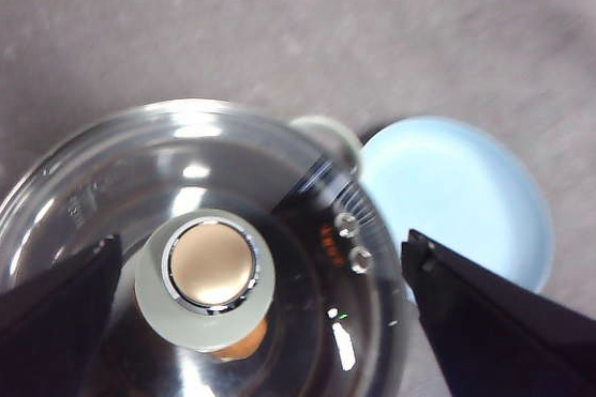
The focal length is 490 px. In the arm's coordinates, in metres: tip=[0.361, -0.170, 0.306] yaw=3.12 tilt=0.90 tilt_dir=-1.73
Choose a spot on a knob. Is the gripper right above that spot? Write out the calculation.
Knob: at (213, 266)
Going straight down, the gripper lands at: (225, 324)
Gap right in the image ≈ -0.007 m
Gap up in the image ≈ 0.024 m
Image right, in the arm's axes = (cos(yaw), sin(yaw)) = (cos(3.12), sin(3.12)) = (-1.000, 0.022)
Image up, in the arm's axes = (-sin(yaw), cos(yaw)) = (-0.022, -1.000)
Move = gap right · image right + gap up · image up = -0.007 · (-1.000, 0.022) + 0.024 · (-0.022, -1.000) = (0.006, -0.024) m
Goal = tip + move = (0.361, -0.170) + (0.006, -0.024) = (0.367, -0.194) m
Distance to move = √(0.006² + (-0.024)²) = 0.025 m
Lined up (within 0.02 m)? 0.025 ≥ 0.02, so no
